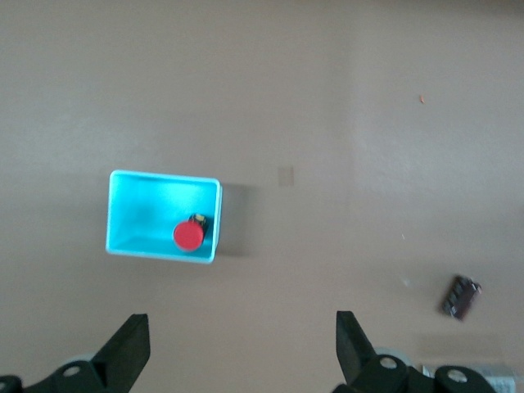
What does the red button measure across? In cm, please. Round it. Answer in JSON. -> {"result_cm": 4}
